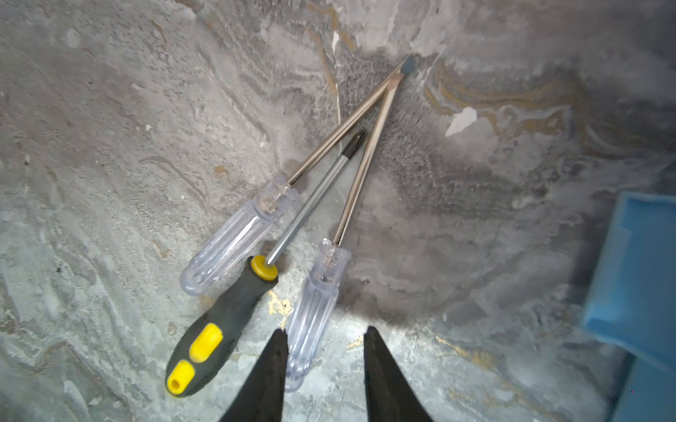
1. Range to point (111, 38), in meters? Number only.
0.13
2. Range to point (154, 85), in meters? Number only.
0.13
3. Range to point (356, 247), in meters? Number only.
0.11
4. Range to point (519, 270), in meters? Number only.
0.10
